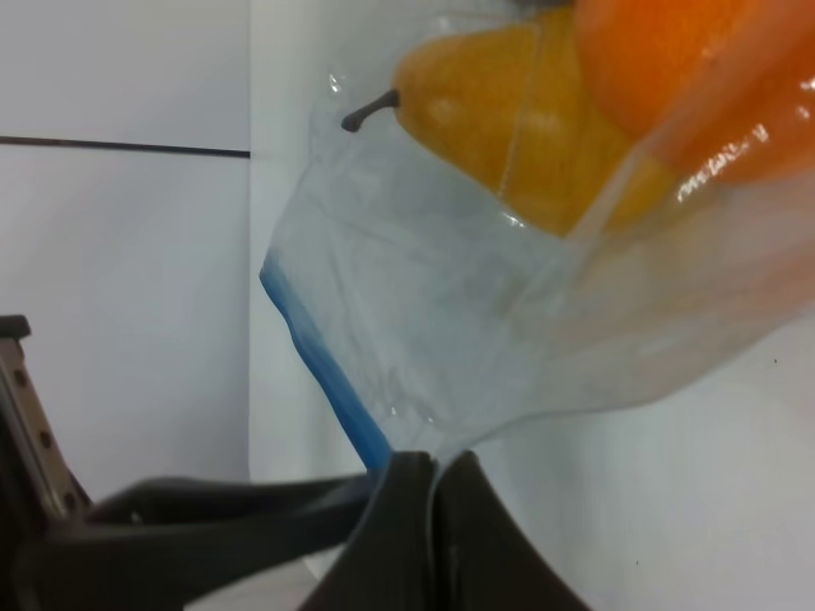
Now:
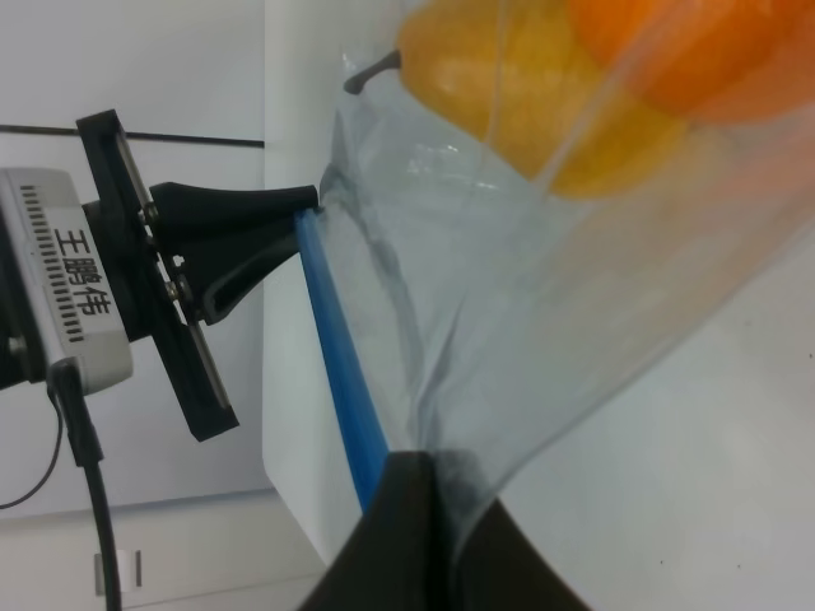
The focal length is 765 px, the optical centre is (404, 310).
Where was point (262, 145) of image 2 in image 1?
[248, 156]
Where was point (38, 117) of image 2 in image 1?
[22, 128]
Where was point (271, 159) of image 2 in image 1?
[258, 169]
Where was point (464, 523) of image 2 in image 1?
on the gripper
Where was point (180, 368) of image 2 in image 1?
moved
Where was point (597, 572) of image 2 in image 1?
[579, 577]
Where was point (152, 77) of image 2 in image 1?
[135, 87]
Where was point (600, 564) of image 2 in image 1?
[582, 569]
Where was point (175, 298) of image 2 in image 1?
moved
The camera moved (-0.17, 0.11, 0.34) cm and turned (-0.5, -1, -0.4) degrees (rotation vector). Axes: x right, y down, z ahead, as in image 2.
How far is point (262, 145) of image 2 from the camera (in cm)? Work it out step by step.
In image 1: (248, 156)
Lens distortion: small
Without the rotation = (248, 156) rotated by (0.5, 1, 0.4) degrees = (263, 149)
Shift in y = 149 - 145 = 4 px, too small to triangulate
Depth ≈ 72.4 cm
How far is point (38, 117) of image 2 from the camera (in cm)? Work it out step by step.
In image 1: (22, 128)
Lens distortion: small
Without the rotation = (22, 128) rotated by (0.5, 1, 0.4) degrees = (39, 120)
Shift in y = 120 - 117 = 3 px, too small to triangulate
Depth ≈ 64.7 cm
